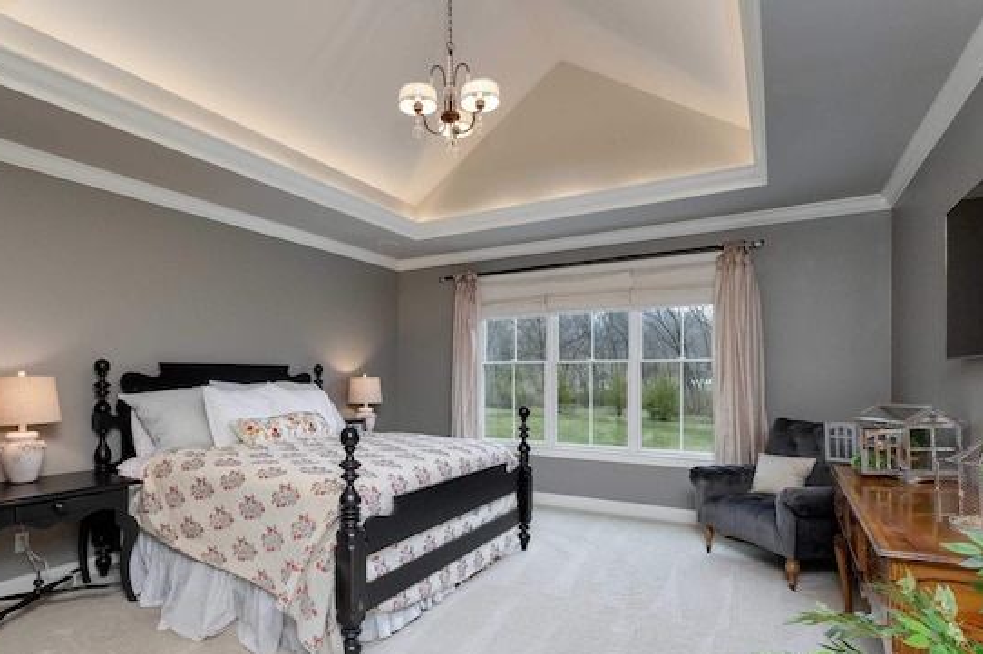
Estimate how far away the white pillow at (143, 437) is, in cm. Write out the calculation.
Edge pixels: (132, 409), (140, 456)
Real size ≈ 31.6 cm
Apparent size = √((140 - 132)² + (456 - 409)²) = 48 px
Focal length ≈ 570 px
Distance from the camera = focal length · real size / apparent size = 570 · 31.6 / 48 = 375.2 cm
